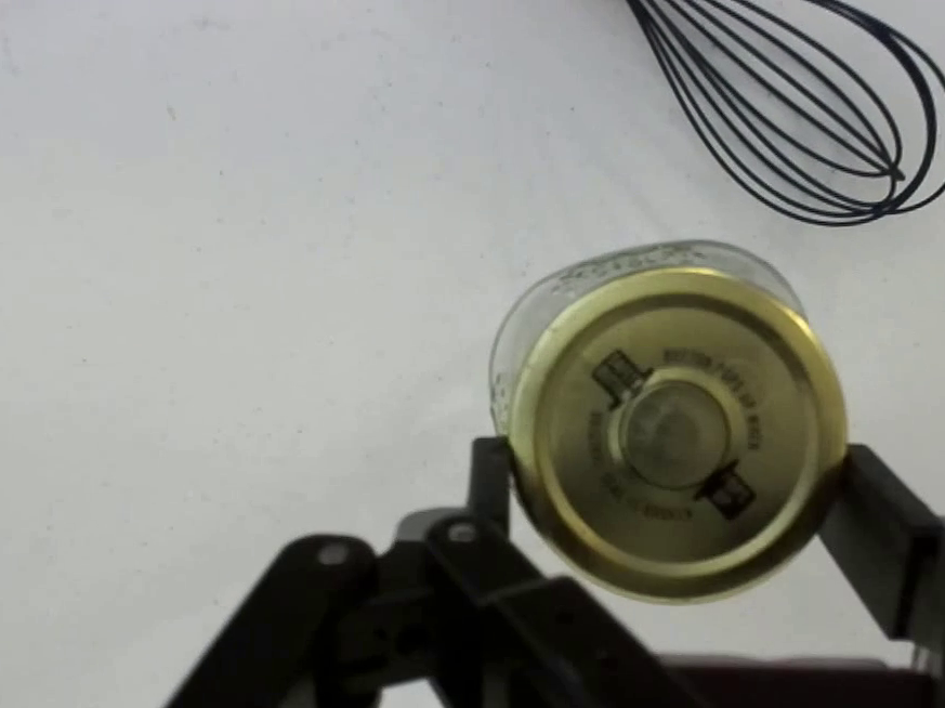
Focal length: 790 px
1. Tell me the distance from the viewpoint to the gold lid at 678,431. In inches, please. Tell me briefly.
The distance between the lens and the gold lid at 678,431 is 5.8 inches.
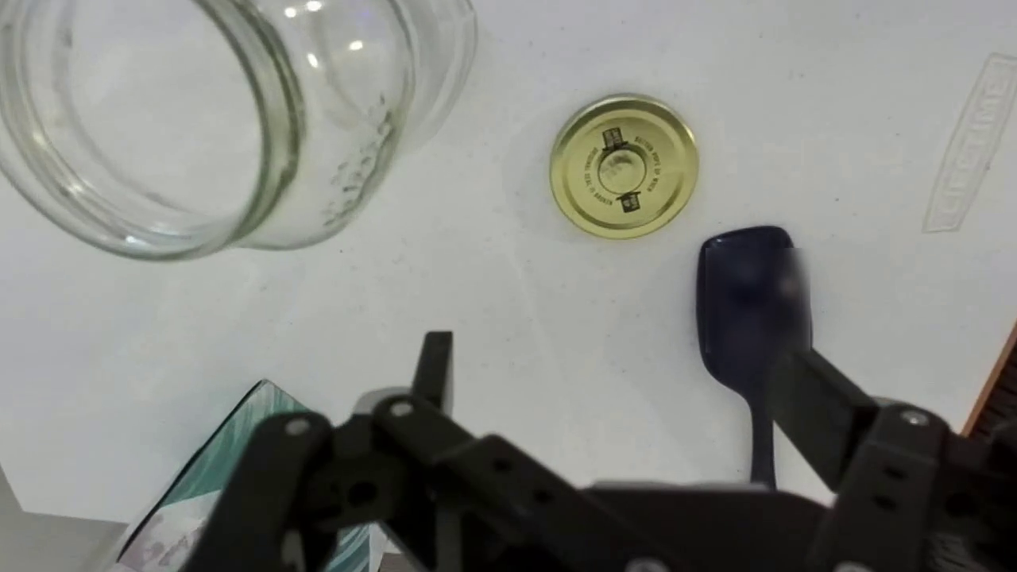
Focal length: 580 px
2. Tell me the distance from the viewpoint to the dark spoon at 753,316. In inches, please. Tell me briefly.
The distance between the lens and the dark spoon at 753,316 is 11.0 inches.
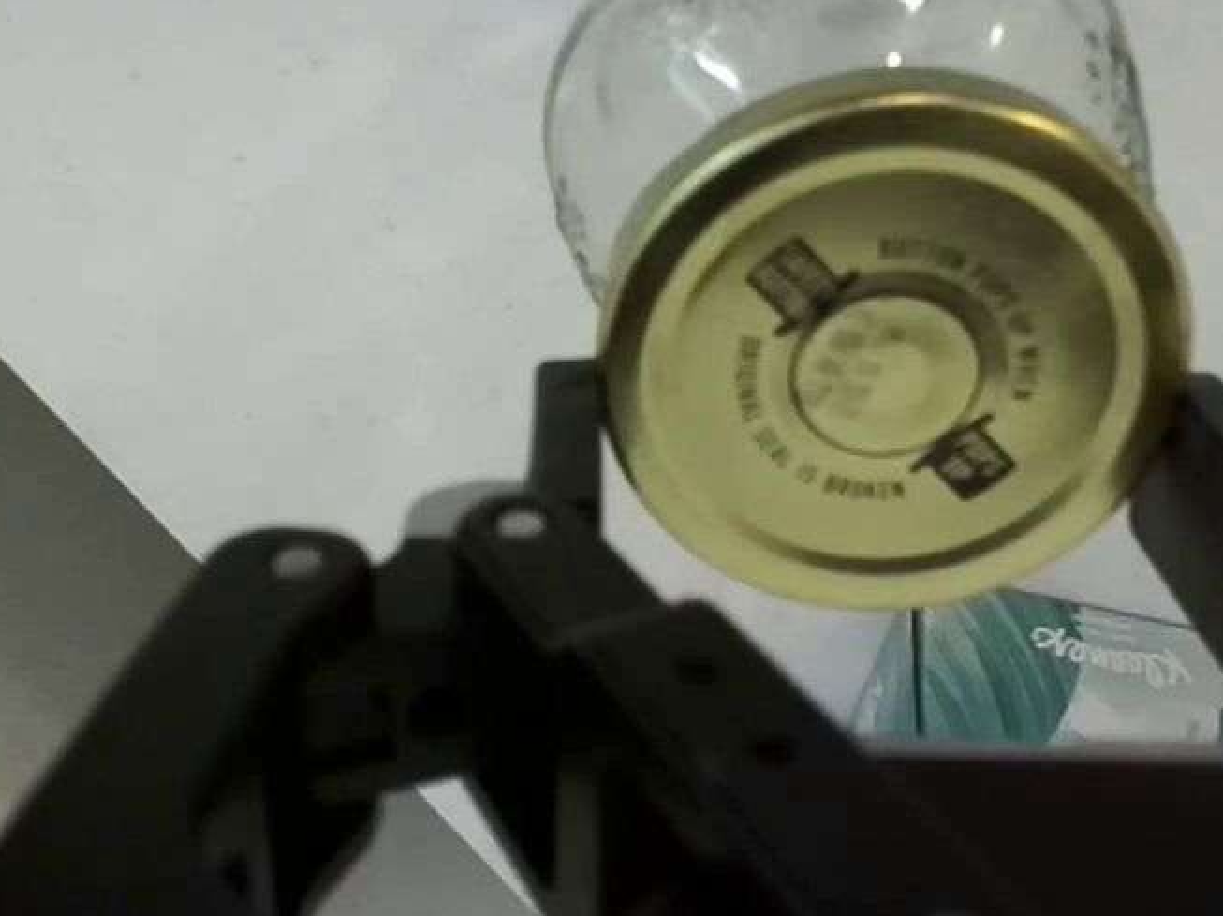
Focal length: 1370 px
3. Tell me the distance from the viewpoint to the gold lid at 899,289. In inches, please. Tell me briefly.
The distance between the lens and the gold lid at 899,289 is 5.9 inches.
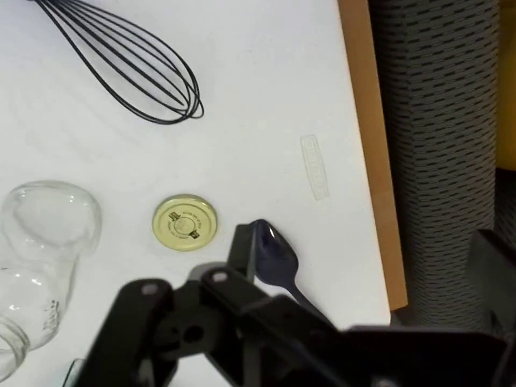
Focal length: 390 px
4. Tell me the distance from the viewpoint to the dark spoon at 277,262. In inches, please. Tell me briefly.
The distance between the lens and the dark spoon at 277,262 is 17.3 inches.
